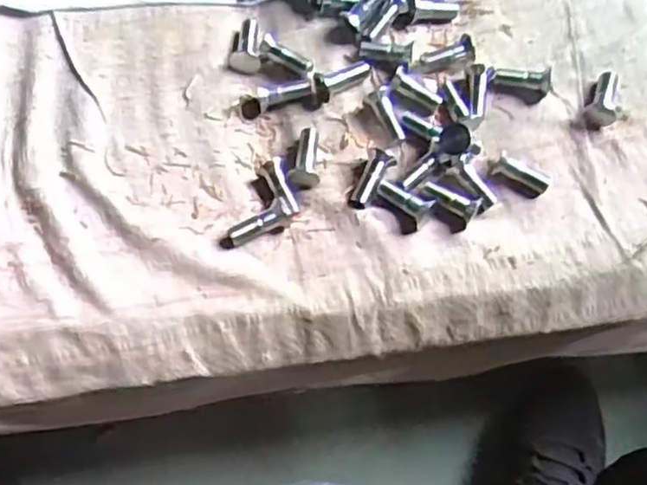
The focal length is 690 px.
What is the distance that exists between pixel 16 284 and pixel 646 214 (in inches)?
14.85

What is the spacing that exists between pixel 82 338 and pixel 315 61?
8.96 inches

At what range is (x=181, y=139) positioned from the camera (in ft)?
1.414

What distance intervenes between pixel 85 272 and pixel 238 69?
16.6cm

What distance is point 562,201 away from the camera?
16.77 inches

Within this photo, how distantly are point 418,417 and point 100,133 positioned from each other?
412 mm

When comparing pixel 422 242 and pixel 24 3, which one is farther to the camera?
pixel 24 3

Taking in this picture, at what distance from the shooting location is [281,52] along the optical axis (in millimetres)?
445

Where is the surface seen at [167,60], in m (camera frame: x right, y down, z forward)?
(-0.102, -0.119, 0.451)

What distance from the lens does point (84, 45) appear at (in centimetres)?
45.2

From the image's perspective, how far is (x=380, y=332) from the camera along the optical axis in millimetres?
410

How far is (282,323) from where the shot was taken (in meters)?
0.394

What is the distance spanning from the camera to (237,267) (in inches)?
15.66

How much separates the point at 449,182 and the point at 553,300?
0.095 meters

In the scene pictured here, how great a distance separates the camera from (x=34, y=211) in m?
0.411

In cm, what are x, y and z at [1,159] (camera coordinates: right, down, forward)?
(-19.8, -5.1, 42.6)

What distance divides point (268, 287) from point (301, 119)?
4.60 inches

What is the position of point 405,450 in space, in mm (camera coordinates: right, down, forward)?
(80, 204, 675)

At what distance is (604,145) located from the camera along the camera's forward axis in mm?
443

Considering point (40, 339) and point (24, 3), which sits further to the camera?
point (24, 3)
